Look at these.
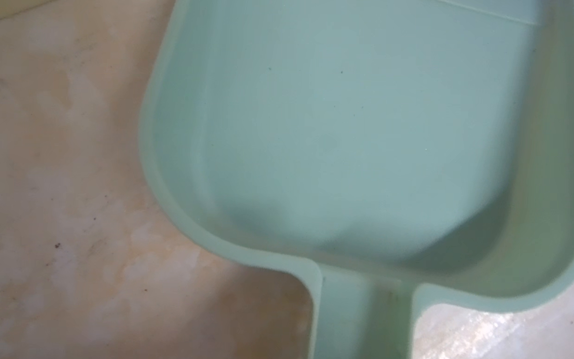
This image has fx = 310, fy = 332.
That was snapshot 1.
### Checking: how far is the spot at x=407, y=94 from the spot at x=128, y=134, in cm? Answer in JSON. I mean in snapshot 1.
{"result_cm": 10.6}

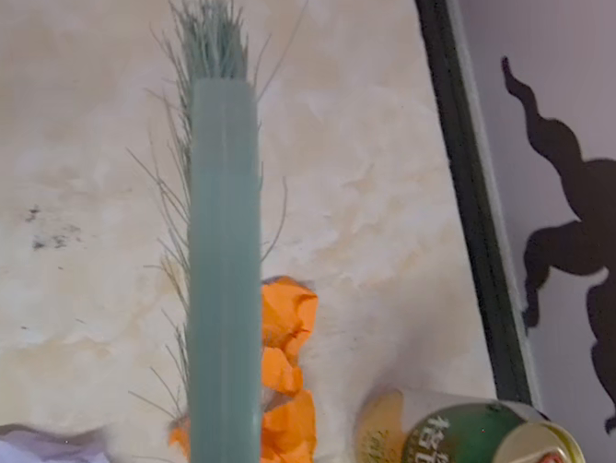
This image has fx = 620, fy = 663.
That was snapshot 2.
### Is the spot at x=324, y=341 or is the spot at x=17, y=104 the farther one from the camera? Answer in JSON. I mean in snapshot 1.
{"result": "spot at x=17, y=104"}

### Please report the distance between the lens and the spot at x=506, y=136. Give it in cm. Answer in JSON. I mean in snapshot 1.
{"result_cm": 11.9}

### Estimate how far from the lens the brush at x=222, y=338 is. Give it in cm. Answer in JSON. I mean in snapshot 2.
{"result_cm": 7.7}

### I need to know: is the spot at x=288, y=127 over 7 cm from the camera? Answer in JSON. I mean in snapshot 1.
{"result": true}

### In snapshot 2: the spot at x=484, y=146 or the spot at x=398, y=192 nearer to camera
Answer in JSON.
{"result": "spot at x=398, y=192"}

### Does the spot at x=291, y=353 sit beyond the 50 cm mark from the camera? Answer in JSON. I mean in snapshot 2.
{"result": false}

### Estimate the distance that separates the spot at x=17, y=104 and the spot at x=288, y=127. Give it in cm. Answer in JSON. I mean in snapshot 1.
{"result_cm": 9.6}

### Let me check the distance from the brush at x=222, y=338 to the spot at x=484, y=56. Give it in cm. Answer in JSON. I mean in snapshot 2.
{"result_cm": 45.9}

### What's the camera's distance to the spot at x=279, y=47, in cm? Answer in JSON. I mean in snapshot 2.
{"result_cm": 39.2}

